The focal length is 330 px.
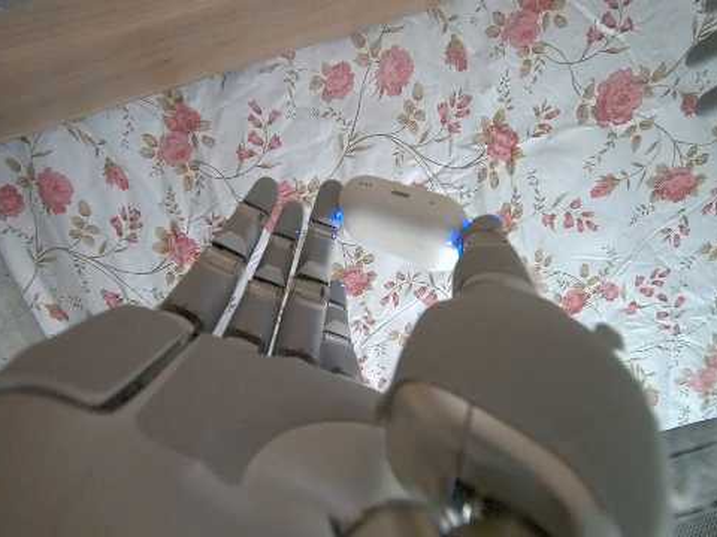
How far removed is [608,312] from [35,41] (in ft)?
3.027

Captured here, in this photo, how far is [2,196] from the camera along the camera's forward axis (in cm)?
50.3

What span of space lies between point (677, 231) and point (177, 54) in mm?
861

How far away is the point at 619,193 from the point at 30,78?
34.49 inches

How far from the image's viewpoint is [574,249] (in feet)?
2.154

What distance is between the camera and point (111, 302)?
0.561 meters

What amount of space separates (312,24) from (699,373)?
0.941 metres

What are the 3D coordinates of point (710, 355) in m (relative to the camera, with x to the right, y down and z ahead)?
(0.691, 0.162, 0.729)

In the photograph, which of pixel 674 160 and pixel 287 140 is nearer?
pixel 287 140

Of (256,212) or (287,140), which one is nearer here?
(256,212)

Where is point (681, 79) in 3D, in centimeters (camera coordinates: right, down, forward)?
(52.4, -28.4, 61.1)

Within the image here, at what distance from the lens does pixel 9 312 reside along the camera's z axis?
60.2 cm

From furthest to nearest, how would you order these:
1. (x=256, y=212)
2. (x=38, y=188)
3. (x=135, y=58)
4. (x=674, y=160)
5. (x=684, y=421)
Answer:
1. (x=684, y=421)
2. (x=674, y=160)
3. (x=38, y=188)
4. (x=135, y=58)
5. (x=256, y=212)

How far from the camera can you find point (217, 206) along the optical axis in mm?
560

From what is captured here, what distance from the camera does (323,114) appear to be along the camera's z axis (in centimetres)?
55.3

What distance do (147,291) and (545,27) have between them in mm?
786

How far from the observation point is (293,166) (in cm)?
56.4

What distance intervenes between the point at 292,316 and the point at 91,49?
41.2cm

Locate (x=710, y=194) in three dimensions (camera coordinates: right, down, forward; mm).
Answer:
(612, -118, 655)

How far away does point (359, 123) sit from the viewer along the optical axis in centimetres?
56.3

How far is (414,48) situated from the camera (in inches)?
21.52

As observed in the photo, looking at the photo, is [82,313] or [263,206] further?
[82,313]

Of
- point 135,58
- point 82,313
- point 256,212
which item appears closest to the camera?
point 256,212
